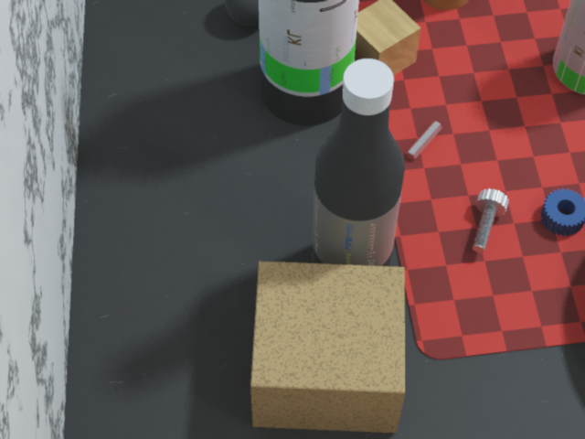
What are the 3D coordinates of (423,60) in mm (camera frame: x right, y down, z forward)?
(112, -135, 1026)

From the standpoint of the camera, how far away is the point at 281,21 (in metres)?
0.889

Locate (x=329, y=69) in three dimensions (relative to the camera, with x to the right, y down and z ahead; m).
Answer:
(0.029, -0.116, 0.934)

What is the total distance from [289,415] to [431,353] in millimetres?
122

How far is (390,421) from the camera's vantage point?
83.3 centimetres

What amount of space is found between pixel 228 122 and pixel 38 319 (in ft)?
0.936

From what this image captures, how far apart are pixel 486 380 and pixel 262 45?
30.8cm

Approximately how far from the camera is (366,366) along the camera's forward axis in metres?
0.800

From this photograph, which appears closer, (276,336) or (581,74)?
(276,336)

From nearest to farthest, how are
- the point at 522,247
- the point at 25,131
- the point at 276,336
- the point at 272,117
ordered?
the point at 25,131
the point at 276,336
the point at 522,247
the point at 272,117

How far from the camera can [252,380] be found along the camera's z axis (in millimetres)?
794

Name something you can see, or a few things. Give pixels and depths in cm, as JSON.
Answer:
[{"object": "bottle", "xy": [358, 175], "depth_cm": 77.5}, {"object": "cube", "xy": [387, 36], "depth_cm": 98.3}]

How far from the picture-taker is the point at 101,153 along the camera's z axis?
976 mm

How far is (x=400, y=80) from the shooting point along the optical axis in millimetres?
1015

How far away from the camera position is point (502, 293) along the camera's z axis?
0.910m

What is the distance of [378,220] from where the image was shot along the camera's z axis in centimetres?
81.5

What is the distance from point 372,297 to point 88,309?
8.71 inches

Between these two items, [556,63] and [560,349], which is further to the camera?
[556,63]
